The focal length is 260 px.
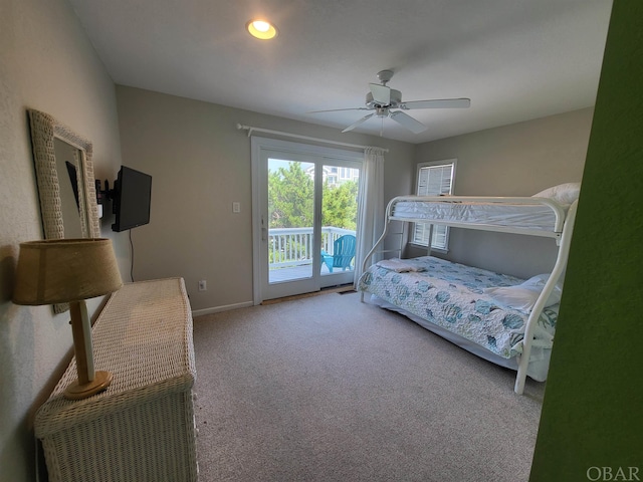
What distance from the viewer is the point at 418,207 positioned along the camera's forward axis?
2.98 metres

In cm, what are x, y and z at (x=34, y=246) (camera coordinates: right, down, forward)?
(-80, 2, 72)

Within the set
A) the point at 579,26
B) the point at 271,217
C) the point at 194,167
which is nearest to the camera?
the point at 579,26

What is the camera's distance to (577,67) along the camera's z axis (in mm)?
1834

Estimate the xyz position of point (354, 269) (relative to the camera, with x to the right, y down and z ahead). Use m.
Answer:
(0.52, 0.45, 4.07)

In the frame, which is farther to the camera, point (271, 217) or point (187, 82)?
point (271, 217)

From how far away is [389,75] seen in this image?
1967mm

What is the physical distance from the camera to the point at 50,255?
726mm

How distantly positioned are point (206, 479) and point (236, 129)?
9.49 feet

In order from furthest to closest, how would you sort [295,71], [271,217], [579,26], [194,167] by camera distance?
[271,217], [194,167], [295,71], [579,26]

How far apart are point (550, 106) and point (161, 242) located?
4.16 meters

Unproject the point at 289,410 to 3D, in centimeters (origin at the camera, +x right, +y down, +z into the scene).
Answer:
(-20, 109, 165)

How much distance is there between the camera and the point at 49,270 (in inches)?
28.5

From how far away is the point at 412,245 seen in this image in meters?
4.36

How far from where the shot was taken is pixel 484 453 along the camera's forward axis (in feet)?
4.60

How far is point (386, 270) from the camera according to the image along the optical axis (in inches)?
120

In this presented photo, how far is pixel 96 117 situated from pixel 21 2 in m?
0.95

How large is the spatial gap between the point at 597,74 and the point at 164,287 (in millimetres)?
3619

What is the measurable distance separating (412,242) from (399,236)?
0.25 m

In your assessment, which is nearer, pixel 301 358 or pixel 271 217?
pixel 301 358

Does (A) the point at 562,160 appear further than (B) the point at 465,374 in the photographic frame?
Yes

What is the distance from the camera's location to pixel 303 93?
2.41 m

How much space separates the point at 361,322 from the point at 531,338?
1482 mm
